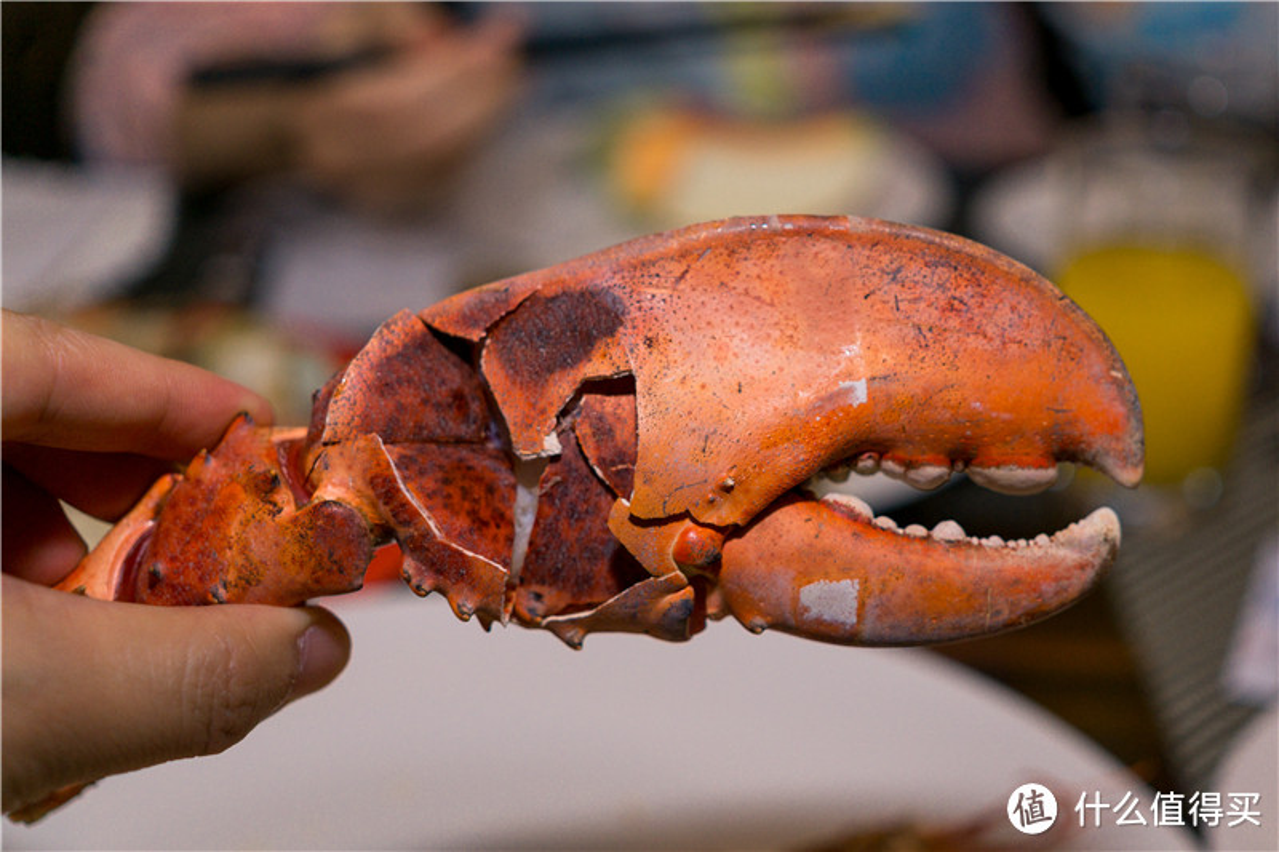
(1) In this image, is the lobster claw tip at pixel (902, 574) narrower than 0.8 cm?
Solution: no
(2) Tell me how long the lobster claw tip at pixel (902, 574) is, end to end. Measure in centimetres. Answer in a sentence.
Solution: The span of the lobster claw tip at pixel (902, 574) along its longest direction is 6.3 cm.
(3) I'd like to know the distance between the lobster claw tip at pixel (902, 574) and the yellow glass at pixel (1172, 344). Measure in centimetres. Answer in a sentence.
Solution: Going straight from the lobster claw tip at pixel (902, 574) to the yellow glass at pixel (1172, 344) covers 27.5 cm.
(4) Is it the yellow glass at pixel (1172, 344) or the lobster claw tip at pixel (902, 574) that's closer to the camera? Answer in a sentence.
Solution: Comparing the yellow glass at pixel (1172, 344) with the lobster claw tip at pixel (902, 574), the nearer to the camera is the lobster claw tip.
